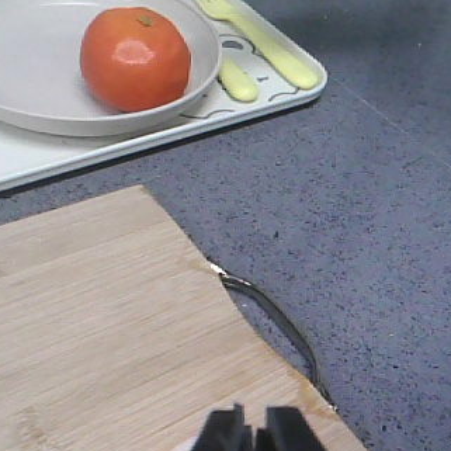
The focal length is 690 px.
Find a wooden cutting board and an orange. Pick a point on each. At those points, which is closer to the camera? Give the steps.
Wooden cutting board: pixel (4, 380), depth ≈ 30.1 cm
Orange: pixel (135, 54), depth ≈ 42.2 cm
Compare the depths: 30.1 < 42.2
Closer to the camera: wooden cutting board
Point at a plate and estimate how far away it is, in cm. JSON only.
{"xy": [2, 44], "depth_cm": 50.2}
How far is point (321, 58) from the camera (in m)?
0.561
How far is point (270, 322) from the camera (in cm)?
36.0
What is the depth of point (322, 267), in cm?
39.8
